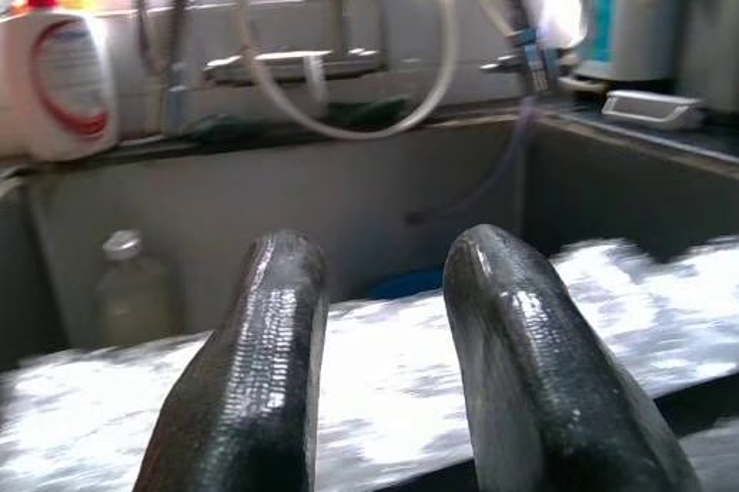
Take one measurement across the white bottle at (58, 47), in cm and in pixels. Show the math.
Actual size ~ 8.2 cm
Opposite edges: (6, 58), (100, 39)
Apparent size = sqrt((100 - 6)**2 + (58 - 39)**2) = 96 px
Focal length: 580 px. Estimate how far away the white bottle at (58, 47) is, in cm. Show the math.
Depth = focal length * actual size / apparent size = 580 * 8.2 / 96 = 49.5 cm
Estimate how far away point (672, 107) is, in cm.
47.9
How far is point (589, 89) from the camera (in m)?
0.60
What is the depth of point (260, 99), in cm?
57.5
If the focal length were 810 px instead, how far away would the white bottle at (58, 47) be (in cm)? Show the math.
Depth = focal length * actual size / apparent size = 810 * 8.2 / 96 = 69.2 cm
